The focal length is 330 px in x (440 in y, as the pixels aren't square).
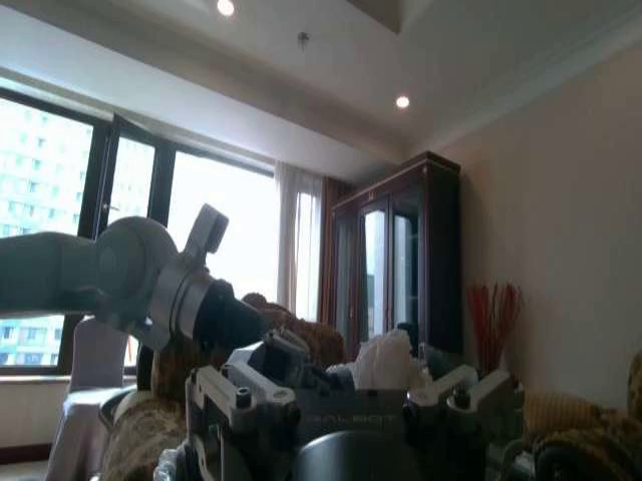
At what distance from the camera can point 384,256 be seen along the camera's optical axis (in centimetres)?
311.3

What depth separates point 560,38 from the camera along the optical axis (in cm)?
226.2

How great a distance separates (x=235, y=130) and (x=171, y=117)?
24.29 inches

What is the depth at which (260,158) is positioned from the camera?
159.76 inches

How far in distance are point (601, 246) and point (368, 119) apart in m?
2.08

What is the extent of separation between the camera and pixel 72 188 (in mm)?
3194

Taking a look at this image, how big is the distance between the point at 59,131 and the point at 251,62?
80.84 inches

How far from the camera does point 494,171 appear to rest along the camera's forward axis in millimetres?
2683

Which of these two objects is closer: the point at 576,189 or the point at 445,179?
the point at 576,189

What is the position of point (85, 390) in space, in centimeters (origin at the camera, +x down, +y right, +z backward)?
(91.5, -200.6, -271.4)

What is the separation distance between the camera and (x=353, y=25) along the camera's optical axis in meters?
2.33

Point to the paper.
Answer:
(387, 362)

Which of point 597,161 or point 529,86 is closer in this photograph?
point 597,161

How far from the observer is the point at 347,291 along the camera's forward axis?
3.62 metres

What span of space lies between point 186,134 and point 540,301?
3.57 metres

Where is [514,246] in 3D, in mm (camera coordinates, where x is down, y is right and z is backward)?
(3, 1438, -2458)

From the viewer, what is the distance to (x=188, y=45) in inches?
102.43

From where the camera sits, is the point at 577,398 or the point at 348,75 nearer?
the point at 577,398
